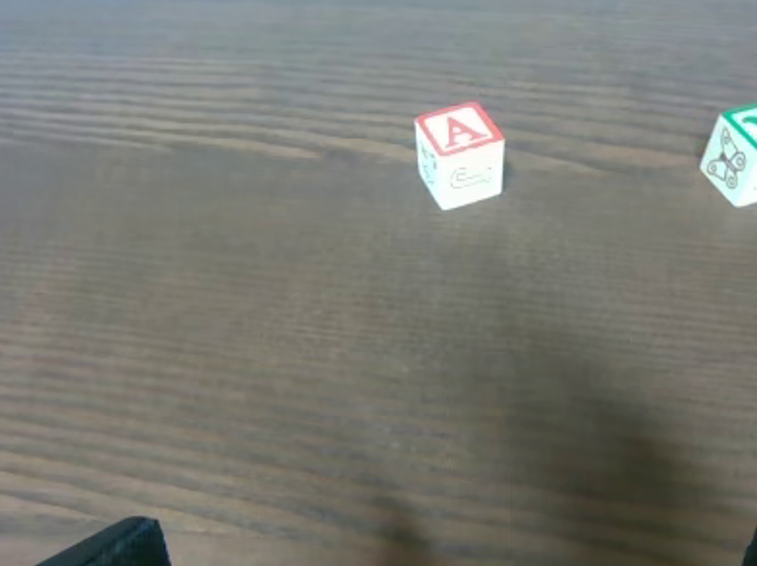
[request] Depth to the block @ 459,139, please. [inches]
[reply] 10.2
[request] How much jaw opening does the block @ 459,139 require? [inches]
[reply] 1.5
